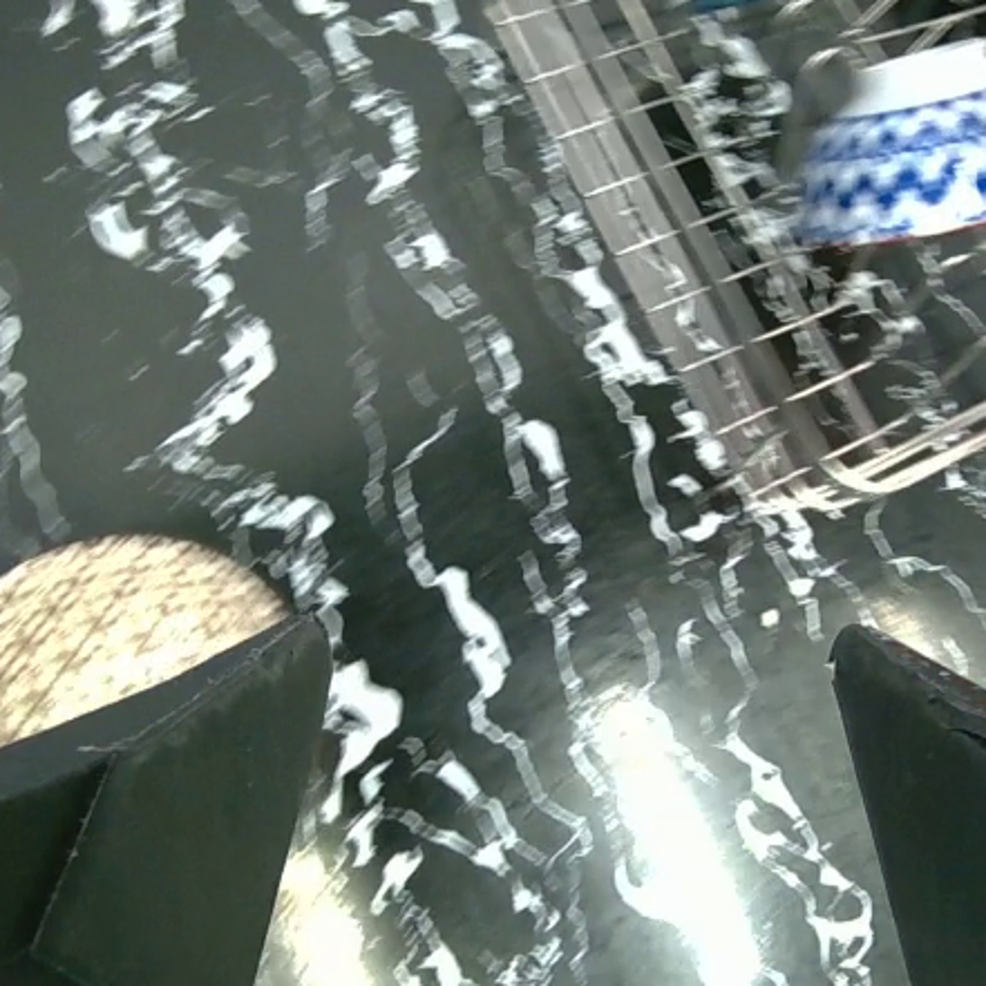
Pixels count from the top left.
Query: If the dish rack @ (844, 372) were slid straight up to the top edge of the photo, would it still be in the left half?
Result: no
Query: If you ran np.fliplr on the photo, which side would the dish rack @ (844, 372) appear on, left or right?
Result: left
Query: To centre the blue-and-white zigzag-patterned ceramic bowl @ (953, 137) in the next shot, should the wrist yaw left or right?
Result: right
